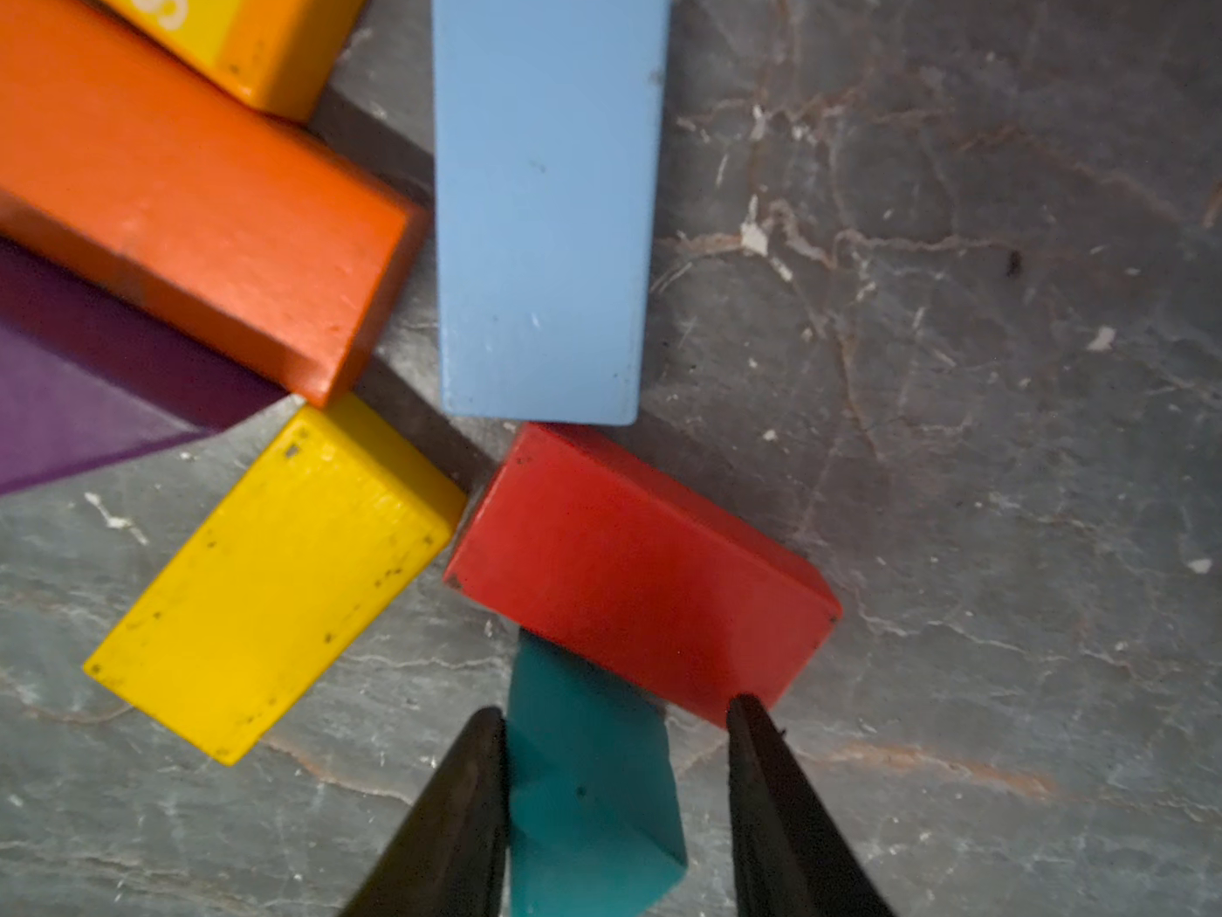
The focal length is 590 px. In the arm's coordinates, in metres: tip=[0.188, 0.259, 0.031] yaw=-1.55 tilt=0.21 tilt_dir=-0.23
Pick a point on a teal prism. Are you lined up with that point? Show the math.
Teal prism: at (587, 804)
Where the gripper would land: (618, 757)
Gap right in the picture ≈ -0.005 m
Gap up in the picture ≈ 0.003 m
Picture right, in the arm's axes = (cos(yaw), sin(yaw)) = (cos(-1.55), sin(-1.55)) = (0.021, -1.000)
Picture up, in the arm's axes = (-sin(yaw), cos(yaw)) = (1.000, 0.021)
Move = gap right · picture right + gap up · picture up = -0.005 · (0.021, -1.000) + 0.003 · (1.000, 0.021) = (0.003, 0.005) m
Goal = tip + move = (0.188, 0.259) + (0.003, 0.005) = (0.191, 0.264) m
Length of the move = √(0.003² + 0.005²) = 0.006 m
Lined up (within 0.02 m)? 0.006 < 0.02, so yes
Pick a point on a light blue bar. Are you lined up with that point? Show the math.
Light blue bar: at (548, 169)
Where the gripper would land: (618, 757)
Gap right in the picture ≈ -0.009 m
Gap up in the picture ≈ 0.083 m
Picture right, in the arm's axes = (cos(yaw), sin(yaw)) = (cos(-1.55), sin(-1.55)) = (0.021, -1.000)
Picture up, in the arm's axes = (-sin(yaw), cos(yaw)) = (1.000, 0.021)
Move = gap right · picture right + gap up · picture up = -0.009 · (0.021, -1.000) + 0.083 · (1.000, 0.021) = (0.083, 0.011) m
Goal = tip + move = (0.188, 0.259) + (0.083, 0.011) = (0.271, 0.270) m
Length of the move = √(0.083² + 0.011²) = 0.084 m
Lined up (within 0.02 m)? 0.084 ≥ 0.02, so no
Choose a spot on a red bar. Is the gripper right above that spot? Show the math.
Red bar: at (634, 568)
Where the gripper would land: (618, 757)
Gap right in the picture ≈ 0.003 m
Gap up in the picture ≈ 0.028 m
Picture right, in the arm's axes = (cos(yaw), sin(yaw)) = (cos(-1.55), sin(-1.55)) = (0.021, -1.000)
Picture up, in the arm's axes = (-sin(yaw), cos(yaw)) = (1.000, 0.021)
Move = gap right · picture right + gap up · picture up = 0.003 · (0.021, -1.000) + 0.028 · (1.000, 0.021) = (0.028, -0.002) m
Goal = tip + move = (0.188, 0.259) + (0.028, -0.002) = (0.216, 0.257) m
Length of the move = √(0.028² + (-0.002)²) = 0.028 m
Lined up (within 0.02 m)? 0.028 ≥ 0.02, so no
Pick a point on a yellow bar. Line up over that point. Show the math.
Yellow bar: at (280, 577)
Where the gripper would land: (618, 757)
Gap right in the picture ≈ -0.052 m
Gap up in the picture ≈ 0.028 m
Picture right, in the arm's axes = (cos(yaw), sin(yaw)) = (cos(-1.55), sin(-1.55)) = (0.021, -1.000)
Picture up, in the arm's axes = (-sin(yaw), cos(yaw)) = (1.000, 0.021)
Move = gap right · picture right + gap up · picture up = -0.052 · (0.021, -1.000) + 0.028 · (1.000, 0.021) = (0.027, 0.053) m
Goal = tip + move = (0.188, 0.259) + (0.027, 0.053) = (0.215, 0.312) m
Length of the move = √(0.027² + 0.053²) = 0.059 m
Already lined up (within 0.02 m)? 0.059 ≥ 0.02, so no
